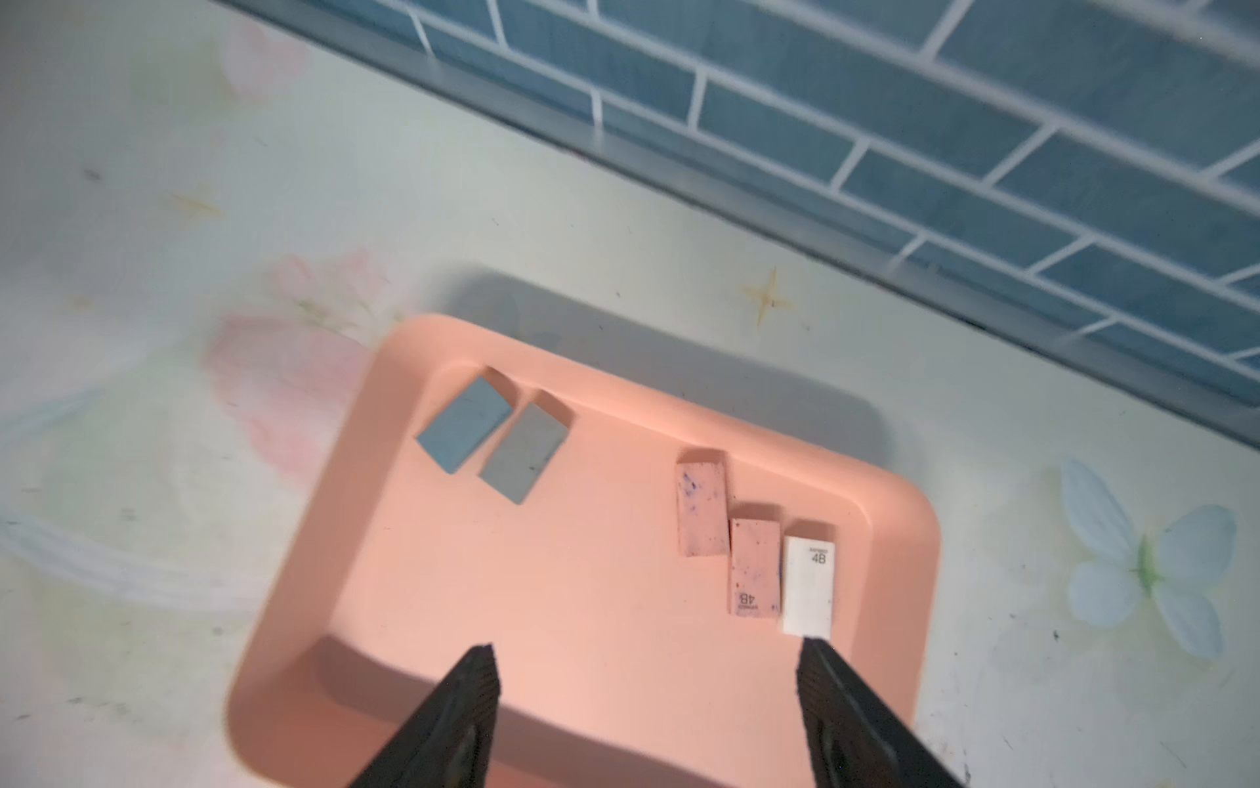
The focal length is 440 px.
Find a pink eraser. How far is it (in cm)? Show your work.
Position in the image: (702, 477)
Edges: (678, 510), (726, 508)
Apparent span = √((726 − 678)² + (510 − 508)²) = 48 px
True span ≈ 2.6 cm
Depth = focal length × true span / apparent span = 440 × 2.6 / 48 = 23.8 cm
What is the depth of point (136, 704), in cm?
21.3
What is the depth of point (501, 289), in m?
0.269
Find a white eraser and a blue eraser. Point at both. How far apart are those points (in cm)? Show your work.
White eraser: pixel (807, 553), depth ≈ 24.2 cm
Blue eraser: pixel (466, 422), depth ≈ 23.9 cm
Gap in the image plane ≈ 19.7 cm
Depth gap = 24.2 − 23.9 = 0.3 cm
Straight-line distance = √(gap in the image plane² + depth gap²) = √(19.7² + 0.3²) = 19.7 cm
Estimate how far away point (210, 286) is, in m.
0.257
